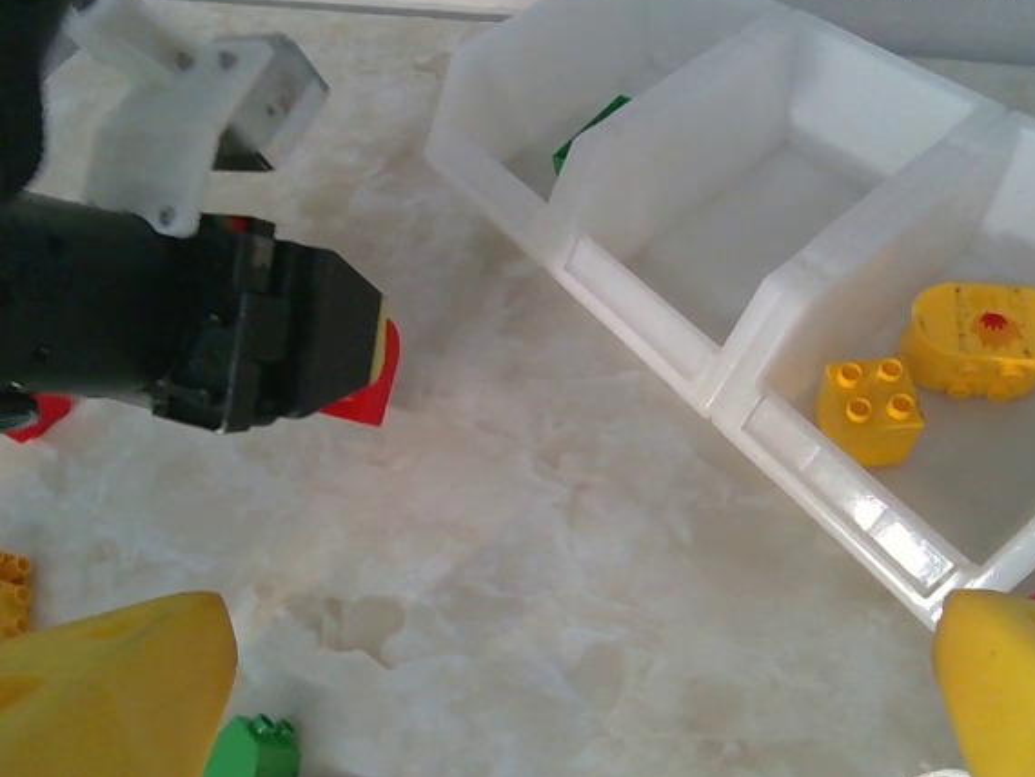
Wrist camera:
[request] Can you measure the orange lego at (977,340) to the yellow brick at (865,405)?
[reply] Around 6.3 cm
[request] how wide the yellow brick at (865,405) is?
[reply] Around 4.1 cm
[request] Hey, which is nearer the camera, the green lego at (256,750) or the orange lego at (977,340)?
[reply] The green lego
[request] From the camera, how far is the yellow brick at (865,405)?
[reply] Around 28.0 cm
